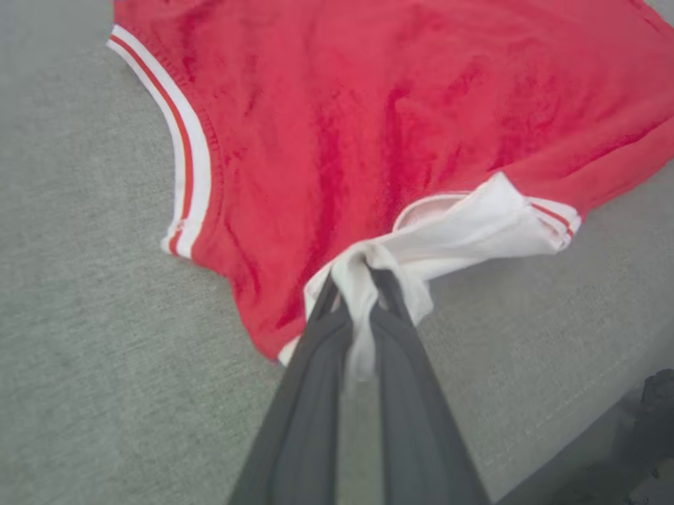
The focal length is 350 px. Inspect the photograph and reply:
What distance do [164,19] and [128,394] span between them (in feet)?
0.710

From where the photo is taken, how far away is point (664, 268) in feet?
0.605

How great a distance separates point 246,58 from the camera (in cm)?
21.6

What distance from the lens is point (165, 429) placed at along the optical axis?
0.141 m

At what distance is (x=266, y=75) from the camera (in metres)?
0.212

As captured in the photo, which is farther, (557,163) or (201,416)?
(557,163)

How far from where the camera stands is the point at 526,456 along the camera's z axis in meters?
0.151

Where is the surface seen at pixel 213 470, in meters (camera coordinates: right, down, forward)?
(-0.047, 0.084, 0.137)

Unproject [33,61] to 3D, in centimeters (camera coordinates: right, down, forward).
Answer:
(-19.8, -12.5, 22.8)

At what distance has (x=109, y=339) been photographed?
0.497 ft

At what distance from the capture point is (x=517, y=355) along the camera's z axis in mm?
160

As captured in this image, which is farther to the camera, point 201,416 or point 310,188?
point 310,188

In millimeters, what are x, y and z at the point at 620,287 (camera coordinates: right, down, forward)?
(161, 21, 176)

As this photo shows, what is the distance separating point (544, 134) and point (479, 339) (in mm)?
145

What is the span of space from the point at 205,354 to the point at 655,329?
23.8 cm

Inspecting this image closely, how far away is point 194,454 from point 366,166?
0.151 meters

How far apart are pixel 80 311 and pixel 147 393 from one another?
4.7cm

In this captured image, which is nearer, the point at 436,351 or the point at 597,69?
the point at 436,351

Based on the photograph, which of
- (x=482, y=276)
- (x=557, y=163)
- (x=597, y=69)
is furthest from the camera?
(x=597, y=69)

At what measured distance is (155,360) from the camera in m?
0.150

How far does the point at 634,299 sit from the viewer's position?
0.577ft

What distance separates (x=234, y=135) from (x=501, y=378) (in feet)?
0.610

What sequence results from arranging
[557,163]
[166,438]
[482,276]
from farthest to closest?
[557,163]
[482,276]
[166,438]
